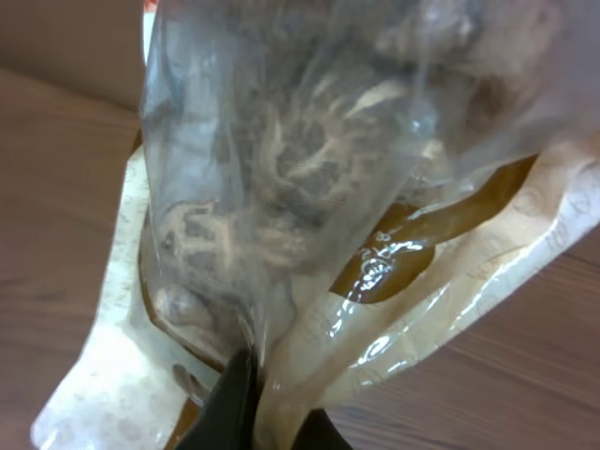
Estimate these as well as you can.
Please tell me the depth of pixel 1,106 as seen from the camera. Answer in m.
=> 0.507 m
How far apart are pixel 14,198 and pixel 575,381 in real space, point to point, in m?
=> 0.676 m
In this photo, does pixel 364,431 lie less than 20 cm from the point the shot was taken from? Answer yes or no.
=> No
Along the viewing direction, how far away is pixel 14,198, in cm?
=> 47.1 cm
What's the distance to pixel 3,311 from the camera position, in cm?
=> 41.6 cm
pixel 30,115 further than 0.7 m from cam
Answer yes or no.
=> No
